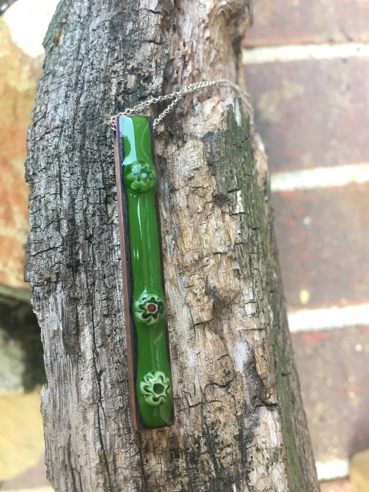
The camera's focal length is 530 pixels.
What's the camera's distance to the necklace at x=146, y=258? (in cm)
The distance between the camera and the necklace at x=146, y=258 comes out to 8 cm.
From this vantage point, how far off is the silver chain at x=179, y=96? (in cm)
Looking through the camera, the silver chain at x=179, y=96 is about 9 cm away.
From the camera, how far is the green flower bead at x=149, y=308? (in cm)
The photo places the green flower bead at x=149, y=308 at a depth of 8 cm.
please estimate depth for the spot at pixel x=224, y=357
(in cm)
Along the camera's viewing axis, the spot at pixel x=224, y=357 is 8 cm out.
Please tell me the depth of the spot at pixel x=171, y=314 as seen from the camera. (in cm)
The camera sees the spot at pixel x=171, y=314 at a depth of 8 cm.
